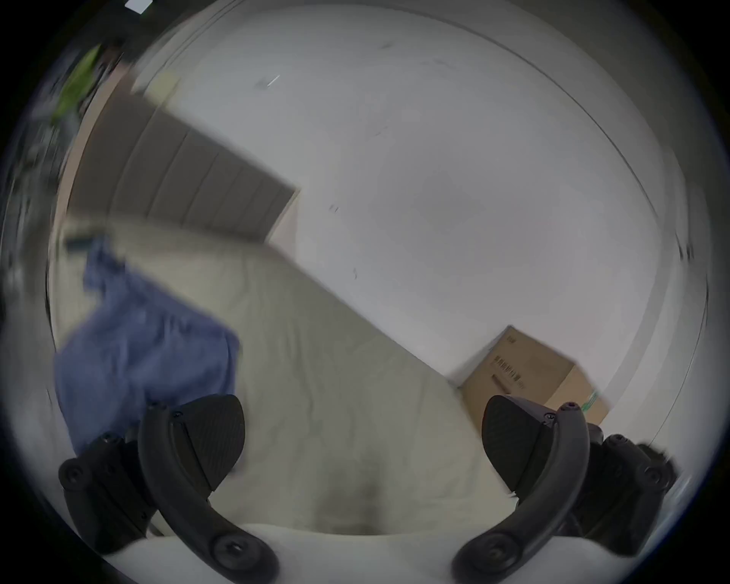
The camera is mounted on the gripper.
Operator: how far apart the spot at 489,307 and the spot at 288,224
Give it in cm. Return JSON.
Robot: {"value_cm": 130.9}
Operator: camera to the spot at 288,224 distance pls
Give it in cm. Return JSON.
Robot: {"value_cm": 124.6}
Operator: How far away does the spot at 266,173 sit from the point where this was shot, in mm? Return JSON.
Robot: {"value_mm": 851}
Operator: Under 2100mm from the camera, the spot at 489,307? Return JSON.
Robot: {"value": true}
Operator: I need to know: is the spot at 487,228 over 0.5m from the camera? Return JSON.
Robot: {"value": true}
